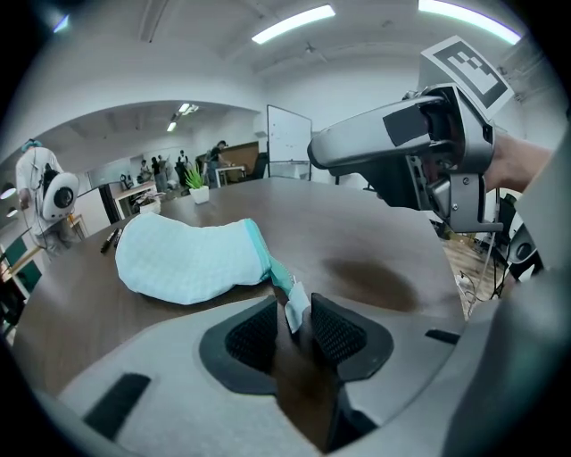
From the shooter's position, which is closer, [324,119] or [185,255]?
[185,255]

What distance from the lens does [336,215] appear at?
0.954 ft

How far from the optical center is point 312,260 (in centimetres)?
16.7

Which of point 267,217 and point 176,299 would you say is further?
point 267,217

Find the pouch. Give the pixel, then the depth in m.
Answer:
(193,260), 0.133 m

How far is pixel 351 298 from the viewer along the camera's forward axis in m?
0.12

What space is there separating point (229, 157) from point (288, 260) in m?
5.31

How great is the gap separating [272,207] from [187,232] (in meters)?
0.20

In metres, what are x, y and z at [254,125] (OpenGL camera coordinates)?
(-0.961, 2.731, -2.985)

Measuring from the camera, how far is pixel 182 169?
3560 millimetres

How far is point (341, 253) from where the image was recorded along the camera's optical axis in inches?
7.01

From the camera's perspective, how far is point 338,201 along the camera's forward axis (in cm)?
38.9

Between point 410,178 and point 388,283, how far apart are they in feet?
0.38

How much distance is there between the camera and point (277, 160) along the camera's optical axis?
2090 millimetres

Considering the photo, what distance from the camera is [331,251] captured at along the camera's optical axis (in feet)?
0.60

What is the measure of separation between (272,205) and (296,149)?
2473 millimetres

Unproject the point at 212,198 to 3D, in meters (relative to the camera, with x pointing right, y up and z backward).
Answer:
(-0.269, 0.104, -0.420)

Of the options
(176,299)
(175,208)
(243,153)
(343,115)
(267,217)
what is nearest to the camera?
(176,299)
